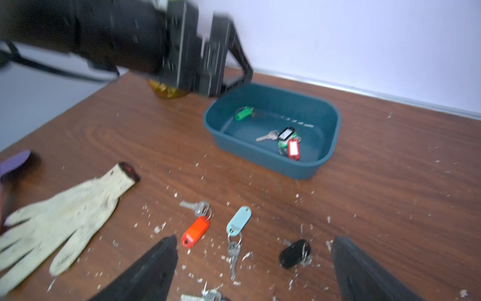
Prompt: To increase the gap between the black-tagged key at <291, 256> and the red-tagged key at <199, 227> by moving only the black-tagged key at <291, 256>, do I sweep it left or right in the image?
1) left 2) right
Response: 2)

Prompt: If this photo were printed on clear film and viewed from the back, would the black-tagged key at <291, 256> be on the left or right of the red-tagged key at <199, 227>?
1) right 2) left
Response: 2)

